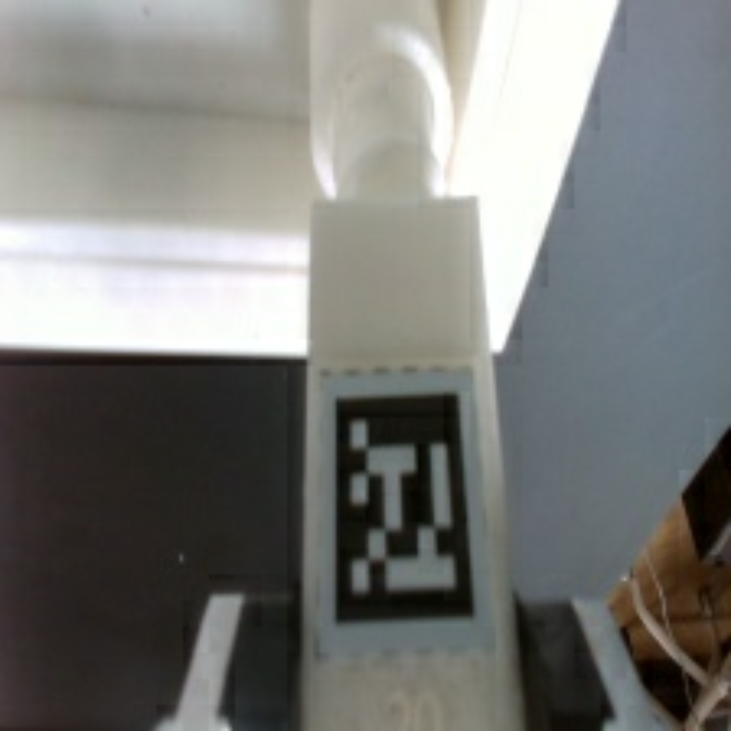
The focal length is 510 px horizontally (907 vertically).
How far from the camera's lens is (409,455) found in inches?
3.01

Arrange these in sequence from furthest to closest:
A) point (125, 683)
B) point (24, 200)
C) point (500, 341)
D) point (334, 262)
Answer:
point (125, 683), point (500, 341), point (24, 200), point (334, 262)

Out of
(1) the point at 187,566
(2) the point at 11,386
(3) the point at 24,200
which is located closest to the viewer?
(3) the point at 24,200

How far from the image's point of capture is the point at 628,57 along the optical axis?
15.2cm

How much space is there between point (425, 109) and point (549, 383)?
0.487ft

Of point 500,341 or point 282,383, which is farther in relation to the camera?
point 282,383

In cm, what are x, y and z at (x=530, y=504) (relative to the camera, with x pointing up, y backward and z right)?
(-4.3, -27.3, 8.4)

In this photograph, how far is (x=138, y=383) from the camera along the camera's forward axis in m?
0.20

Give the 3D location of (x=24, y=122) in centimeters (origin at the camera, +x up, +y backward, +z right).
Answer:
(3.4, -13.2, -8.8)

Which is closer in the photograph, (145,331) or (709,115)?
(145,331)

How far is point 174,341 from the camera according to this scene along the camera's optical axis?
0.14 metres

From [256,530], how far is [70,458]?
0.08 m

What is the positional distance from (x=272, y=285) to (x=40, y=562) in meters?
0.19

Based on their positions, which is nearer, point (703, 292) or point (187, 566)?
point (703, 292)

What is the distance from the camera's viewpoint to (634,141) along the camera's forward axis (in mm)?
166

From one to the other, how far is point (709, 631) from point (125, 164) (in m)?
2.46

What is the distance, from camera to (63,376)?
7.63 inches

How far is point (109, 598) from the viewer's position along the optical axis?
281mm

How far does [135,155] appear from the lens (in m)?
0.13

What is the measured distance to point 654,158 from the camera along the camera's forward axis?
0.559 ft

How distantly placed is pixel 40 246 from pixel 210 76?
4.8 cm

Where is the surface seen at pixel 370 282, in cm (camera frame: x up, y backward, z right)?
(0.7, -8.2, 0.0)
